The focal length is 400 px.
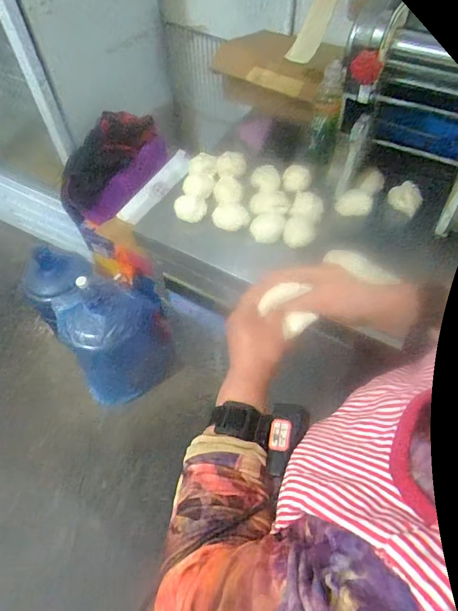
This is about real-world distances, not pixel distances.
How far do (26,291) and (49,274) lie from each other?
3.61 inches

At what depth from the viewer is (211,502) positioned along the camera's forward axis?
345 millimetres

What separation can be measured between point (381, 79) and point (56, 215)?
1.340 meters

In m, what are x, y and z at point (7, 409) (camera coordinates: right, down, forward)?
(-0.830, 0.390, 1.509)

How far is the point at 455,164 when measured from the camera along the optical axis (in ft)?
2.742

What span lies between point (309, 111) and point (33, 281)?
1017 mm

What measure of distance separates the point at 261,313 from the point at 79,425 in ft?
4.460

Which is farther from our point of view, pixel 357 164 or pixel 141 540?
pixel 141 540

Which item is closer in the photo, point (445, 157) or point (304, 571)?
point (304, 571)

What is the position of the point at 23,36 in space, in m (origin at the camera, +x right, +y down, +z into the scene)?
(-0.490, -0.640, 0.957)

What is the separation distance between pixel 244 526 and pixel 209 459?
6.2 cm

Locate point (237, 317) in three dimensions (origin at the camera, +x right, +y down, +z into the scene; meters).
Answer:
(0.009, 0.014, 0.456)

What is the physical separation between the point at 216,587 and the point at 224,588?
1.1 cm

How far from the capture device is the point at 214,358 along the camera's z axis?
1.171 meters

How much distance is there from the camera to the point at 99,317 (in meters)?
1.178

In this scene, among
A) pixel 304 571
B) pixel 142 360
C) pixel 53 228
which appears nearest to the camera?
pixel 304 571

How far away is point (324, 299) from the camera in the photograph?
472 mm

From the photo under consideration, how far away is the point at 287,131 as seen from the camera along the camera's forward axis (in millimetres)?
1095

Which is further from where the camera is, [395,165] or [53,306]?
[53,306]

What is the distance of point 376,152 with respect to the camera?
0.824 meters

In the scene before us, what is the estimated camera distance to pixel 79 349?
4.028ft

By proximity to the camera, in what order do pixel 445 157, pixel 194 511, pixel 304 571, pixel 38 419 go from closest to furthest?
pixel 304 571 < pixel 194 511 < pixel 445 157 < pixel 38 419

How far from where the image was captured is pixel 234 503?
348 mm
